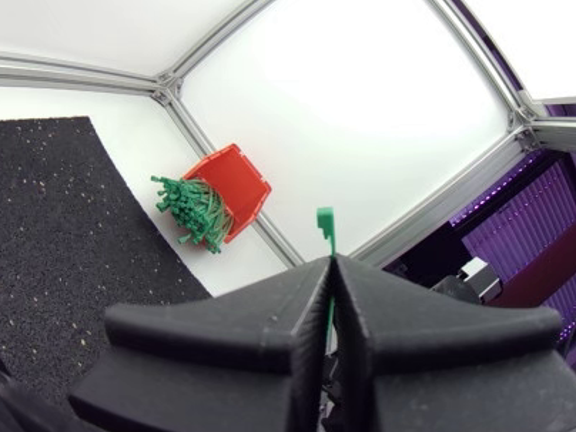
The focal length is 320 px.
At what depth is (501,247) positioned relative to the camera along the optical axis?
2.457m

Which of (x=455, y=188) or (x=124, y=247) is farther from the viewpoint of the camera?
(x=455, y=188)

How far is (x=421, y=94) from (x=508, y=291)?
84.26 inches

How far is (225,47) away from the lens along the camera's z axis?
78.5 cm

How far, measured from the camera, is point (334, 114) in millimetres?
789

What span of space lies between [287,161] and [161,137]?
1.088 feet

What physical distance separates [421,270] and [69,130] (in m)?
2.101

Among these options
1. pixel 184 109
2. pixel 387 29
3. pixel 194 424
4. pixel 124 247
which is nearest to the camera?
pixel 194 424

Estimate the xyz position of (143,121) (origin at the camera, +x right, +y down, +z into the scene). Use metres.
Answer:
(-0.346, -0.208, 0.683)

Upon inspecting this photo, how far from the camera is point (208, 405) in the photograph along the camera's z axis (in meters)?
0.037

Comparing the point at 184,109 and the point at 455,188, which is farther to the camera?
the point at 184,109

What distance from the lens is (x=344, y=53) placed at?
739 millimetres

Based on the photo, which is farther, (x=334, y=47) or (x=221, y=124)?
(x=221, y=124)

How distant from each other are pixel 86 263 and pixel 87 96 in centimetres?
37.8

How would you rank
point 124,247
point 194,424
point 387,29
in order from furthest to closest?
point 387,29
point 124,247
point 194,424

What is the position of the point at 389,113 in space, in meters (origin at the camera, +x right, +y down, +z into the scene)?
(0.257, -0.260, 0.762)

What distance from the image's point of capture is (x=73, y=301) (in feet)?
0.989

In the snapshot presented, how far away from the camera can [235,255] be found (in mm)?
704

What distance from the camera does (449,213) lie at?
77.5 centimetres

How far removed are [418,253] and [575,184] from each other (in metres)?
1.837

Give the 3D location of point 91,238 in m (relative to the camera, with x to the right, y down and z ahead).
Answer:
(-0.265, 0.038, 0.379)

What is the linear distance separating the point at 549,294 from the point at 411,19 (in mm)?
2365

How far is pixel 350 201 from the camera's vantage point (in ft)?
2.773
